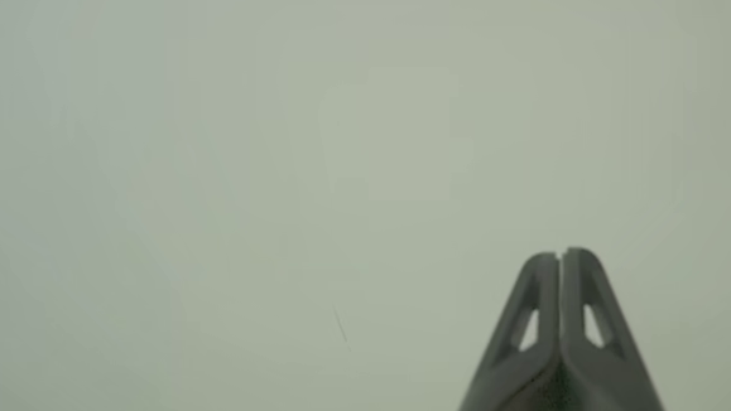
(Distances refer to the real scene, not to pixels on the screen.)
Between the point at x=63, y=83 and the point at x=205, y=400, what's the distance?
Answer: 49 cm
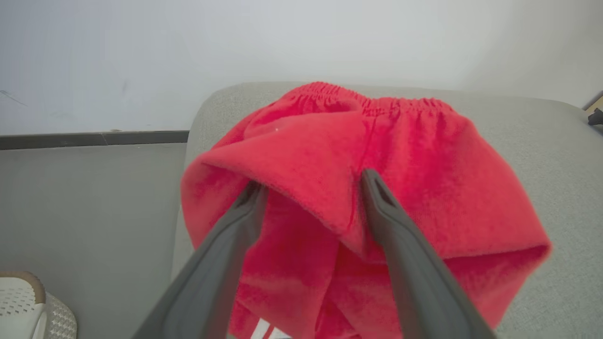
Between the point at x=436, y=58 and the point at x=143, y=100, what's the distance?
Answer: 87 cm
